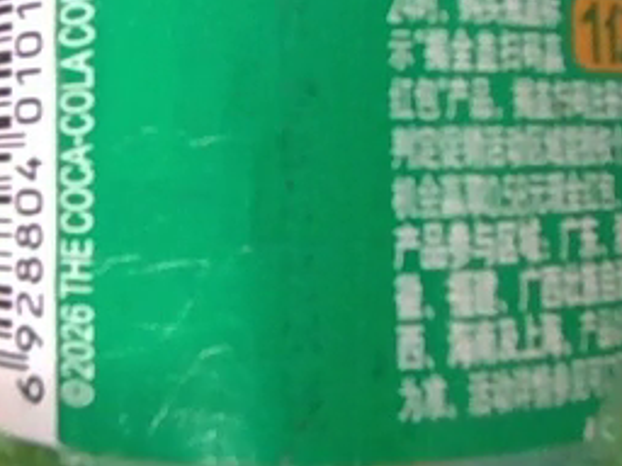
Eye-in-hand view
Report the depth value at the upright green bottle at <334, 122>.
Estimated at 0.054 m.
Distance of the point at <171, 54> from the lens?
Maybe 0.054 m.
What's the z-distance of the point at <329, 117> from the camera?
I'd say 0.054 m.
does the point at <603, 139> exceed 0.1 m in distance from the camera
no
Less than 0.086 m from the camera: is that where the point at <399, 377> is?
yes
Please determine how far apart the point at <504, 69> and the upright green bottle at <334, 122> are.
0.011 m
